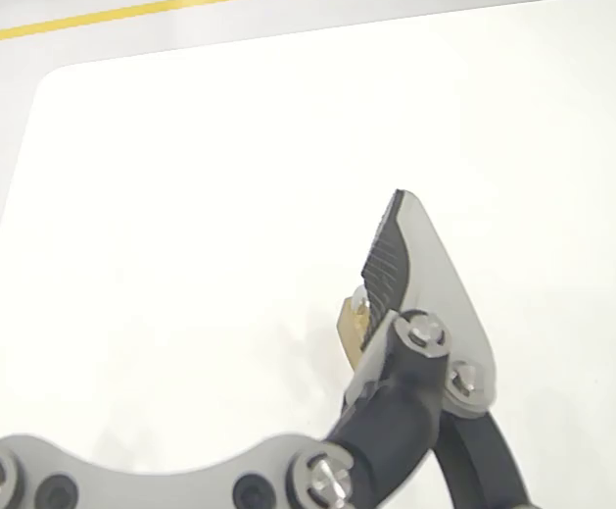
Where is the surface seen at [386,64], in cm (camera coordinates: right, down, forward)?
(6.7, -15.8, 40.4)

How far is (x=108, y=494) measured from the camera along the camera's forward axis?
0.204ft

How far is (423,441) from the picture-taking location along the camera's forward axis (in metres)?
0.08

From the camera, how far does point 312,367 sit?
0.866 ft

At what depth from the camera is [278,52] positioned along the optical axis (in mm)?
410

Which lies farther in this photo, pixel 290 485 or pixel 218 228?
pixel 218 228

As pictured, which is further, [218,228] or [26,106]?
[26,106]

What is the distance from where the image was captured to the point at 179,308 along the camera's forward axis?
27.3cm

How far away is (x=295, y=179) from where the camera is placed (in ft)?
1.08

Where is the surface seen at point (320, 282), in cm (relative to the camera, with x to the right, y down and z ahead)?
(0.7, 1.6, 29.0)

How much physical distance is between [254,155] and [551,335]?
0.20 metres

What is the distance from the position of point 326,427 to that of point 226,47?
1.062 ft

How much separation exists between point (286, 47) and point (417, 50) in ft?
0.36

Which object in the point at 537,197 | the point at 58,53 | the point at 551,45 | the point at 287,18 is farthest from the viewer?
the point at 287,18

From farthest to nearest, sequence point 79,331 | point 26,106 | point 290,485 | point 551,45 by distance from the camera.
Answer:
1. point 26,106
2. point 551,45
3. point 79,331
4. point 290,485

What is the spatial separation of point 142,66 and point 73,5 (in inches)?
71.58

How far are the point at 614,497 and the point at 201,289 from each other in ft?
0.68

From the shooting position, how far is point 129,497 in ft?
0.21

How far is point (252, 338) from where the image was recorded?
0.880 feet

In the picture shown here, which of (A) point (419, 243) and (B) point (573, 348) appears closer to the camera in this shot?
(A) point (419, 243)

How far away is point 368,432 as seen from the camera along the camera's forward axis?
80 millimetres

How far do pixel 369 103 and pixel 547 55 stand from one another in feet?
0.51

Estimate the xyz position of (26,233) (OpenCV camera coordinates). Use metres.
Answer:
(-0.187, -0.010, 0.286)
